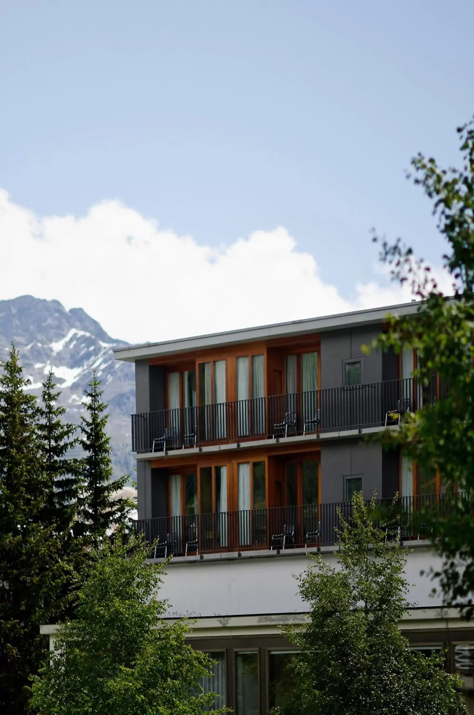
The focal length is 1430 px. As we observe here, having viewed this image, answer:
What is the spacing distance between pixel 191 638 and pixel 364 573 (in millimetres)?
11036

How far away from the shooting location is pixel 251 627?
129 ft

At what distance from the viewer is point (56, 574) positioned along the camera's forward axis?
4878cm

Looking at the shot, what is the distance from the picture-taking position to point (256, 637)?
3941 cm

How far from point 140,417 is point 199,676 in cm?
1621

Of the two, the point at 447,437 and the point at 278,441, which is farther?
the point at 278,441

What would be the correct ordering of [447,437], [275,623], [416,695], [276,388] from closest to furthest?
[447,437] → [416,695] → [275,623] → [276,388]

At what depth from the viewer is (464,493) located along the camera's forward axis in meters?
30.2

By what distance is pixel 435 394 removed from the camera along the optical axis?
134 feet

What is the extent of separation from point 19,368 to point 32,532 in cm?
647

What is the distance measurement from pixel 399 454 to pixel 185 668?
1191 centimetres

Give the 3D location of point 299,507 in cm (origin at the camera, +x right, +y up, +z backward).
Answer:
(194, -461, -4403)

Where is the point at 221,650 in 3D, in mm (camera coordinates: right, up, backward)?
(-446, -8227, -40156)

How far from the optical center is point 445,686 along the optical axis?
98.2 feet

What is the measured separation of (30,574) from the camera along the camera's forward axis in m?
48.3

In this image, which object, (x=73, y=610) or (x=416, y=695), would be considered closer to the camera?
(x=416, y=695)

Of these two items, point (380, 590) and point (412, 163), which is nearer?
point (412, 163)

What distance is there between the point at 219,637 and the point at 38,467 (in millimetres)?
12763

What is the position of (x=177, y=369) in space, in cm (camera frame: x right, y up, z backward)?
(-201, -41, -4828)

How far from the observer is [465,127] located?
55.0 feet

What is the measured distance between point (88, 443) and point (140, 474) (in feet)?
24.5

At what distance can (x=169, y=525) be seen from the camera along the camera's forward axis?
47156 millimetres

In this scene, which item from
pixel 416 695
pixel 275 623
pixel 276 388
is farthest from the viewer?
pixel 276 388
